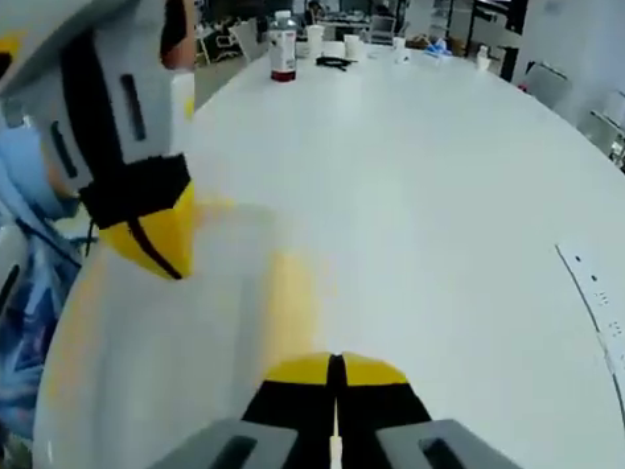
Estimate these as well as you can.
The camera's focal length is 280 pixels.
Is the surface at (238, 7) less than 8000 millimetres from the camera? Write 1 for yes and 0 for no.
1
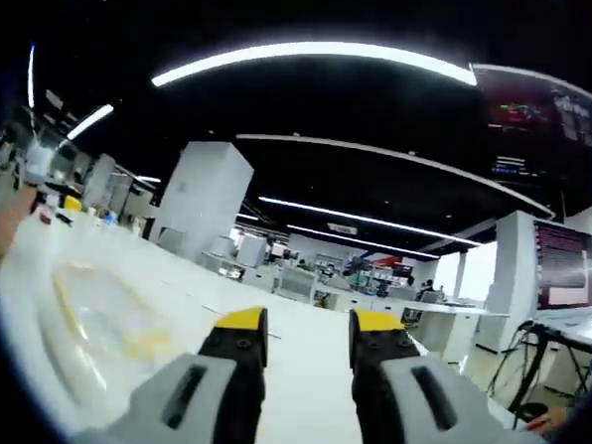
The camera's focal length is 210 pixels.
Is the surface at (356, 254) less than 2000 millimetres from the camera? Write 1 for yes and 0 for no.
0
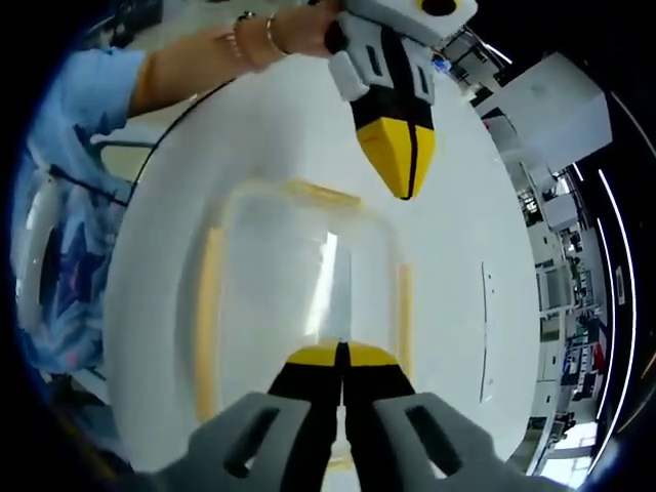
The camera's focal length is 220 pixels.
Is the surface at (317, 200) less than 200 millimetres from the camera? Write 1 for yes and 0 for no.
0
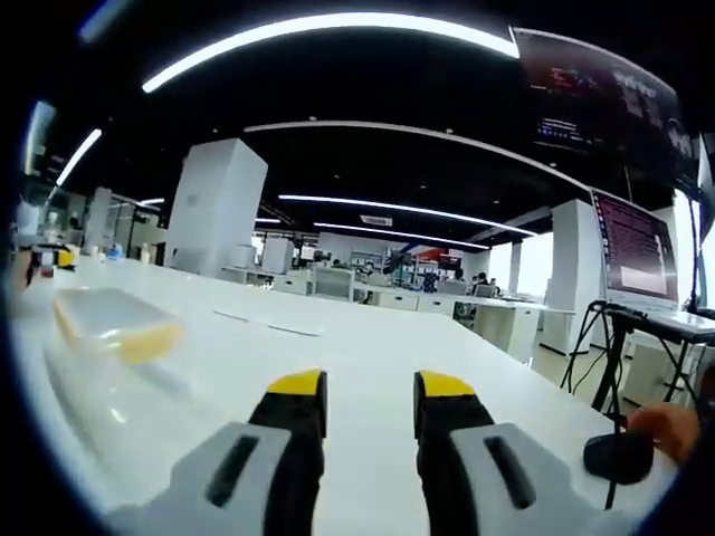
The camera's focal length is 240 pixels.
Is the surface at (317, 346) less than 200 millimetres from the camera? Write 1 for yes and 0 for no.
0
